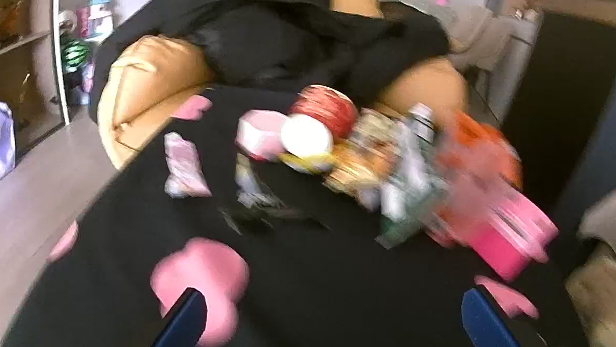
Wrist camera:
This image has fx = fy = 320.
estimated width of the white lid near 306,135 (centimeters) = 4
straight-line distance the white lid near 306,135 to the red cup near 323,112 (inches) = 1
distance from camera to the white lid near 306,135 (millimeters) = 318
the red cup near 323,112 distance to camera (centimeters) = 32
